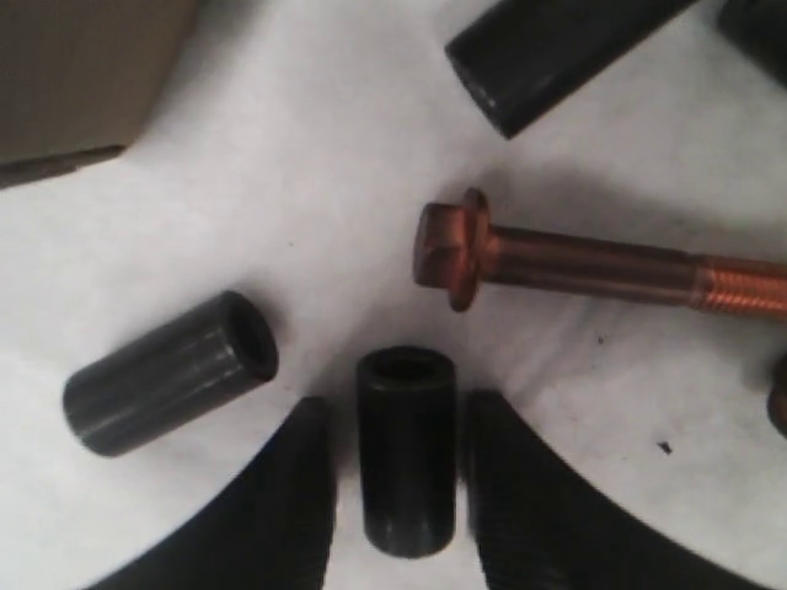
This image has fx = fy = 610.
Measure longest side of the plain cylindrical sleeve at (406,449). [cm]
Around 3.7cm long.

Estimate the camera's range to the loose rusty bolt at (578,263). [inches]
Close to 4.0in.

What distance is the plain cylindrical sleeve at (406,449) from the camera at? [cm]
I'd estimate 10.5cm.

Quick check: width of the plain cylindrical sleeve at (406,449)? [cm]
I'd say 1.7cm.

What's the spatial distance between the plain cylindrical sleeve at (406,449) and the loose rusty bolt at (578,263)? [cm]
They're about 4.3cm apart.

